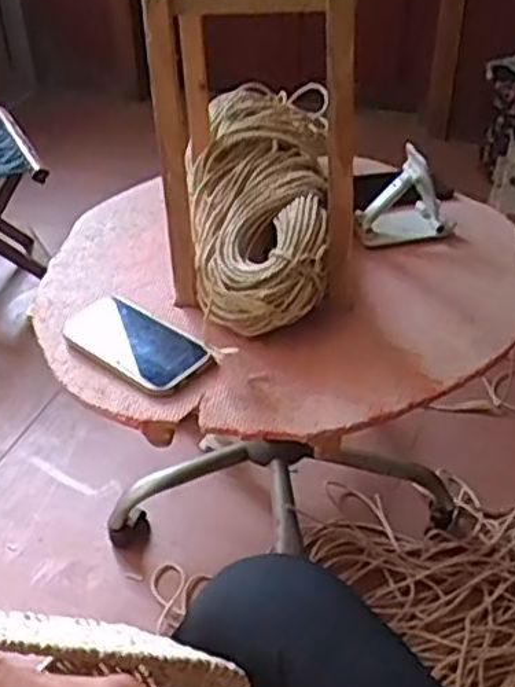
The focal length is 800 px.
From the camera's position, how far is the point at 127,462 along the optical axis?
119.4 centimetres

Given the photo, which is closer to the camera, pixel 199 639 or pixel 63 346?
pixel 199 639

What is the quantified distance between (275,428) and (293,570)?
0.220 m

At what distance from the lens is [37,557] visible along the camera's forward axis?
1083 mm

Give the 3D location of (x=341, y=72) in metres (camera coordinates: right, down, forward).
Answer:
(0.071, -0.231, 0.692)

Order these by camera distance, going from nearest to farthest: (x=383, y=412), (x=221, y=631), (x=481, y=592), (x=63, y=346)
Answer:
(x=221, y=631) < (x=383, y=412) < (x=63, y=346) < (x=481, y=592)

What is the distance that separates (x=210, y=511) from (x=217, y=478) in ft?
0.162

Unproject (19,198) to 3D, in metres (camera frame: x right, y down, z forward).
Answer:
(-0.700, -0.426, 2.323)

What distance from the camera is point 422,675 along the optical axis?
0.485 m

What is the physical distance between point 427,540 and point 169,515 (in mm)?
356

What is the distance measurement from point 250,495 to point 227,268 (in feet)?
1.545

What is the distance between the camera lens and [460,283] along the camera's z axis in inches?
35.04

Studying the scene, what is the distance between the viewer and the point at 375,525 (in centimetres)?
111.4

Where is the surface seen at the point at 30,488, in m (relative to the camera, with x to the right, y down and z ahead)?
(-0.339, 0.217, 1.167)

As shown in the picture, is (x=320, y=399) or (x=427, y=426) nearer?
(x=320, y=399)

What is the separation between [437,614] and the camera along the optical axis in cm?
99.7

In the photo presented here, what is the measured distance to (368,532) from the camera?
109.3 centimetres

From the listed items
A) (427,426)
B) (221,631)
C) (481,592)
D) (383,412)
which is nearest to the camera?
(221,631)

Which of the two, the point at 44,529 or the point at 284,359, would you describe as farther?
the point at 44,529

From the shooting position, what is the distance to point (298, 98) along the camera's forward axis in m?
1.025

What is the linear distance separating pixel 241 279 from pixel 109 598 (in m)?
0.494

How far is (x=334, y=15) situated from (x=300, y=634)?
47.3 centimetres

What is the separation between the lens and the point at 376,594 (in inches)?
40.04
